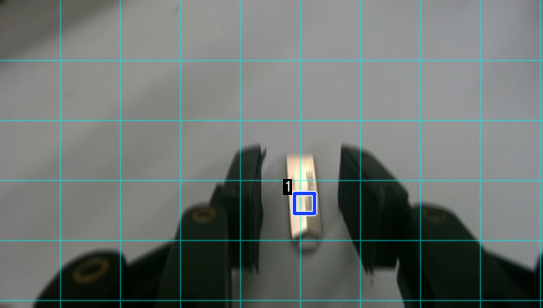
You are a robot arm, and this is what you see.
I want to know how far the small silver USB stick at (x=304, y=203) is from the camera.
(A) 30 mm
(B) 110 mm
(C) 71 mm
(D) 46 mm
B
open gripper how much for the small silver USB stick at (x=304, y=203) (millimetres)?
12 mm
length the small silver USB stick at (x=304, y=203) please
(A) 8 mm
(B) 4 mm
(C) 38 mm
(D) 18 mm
C
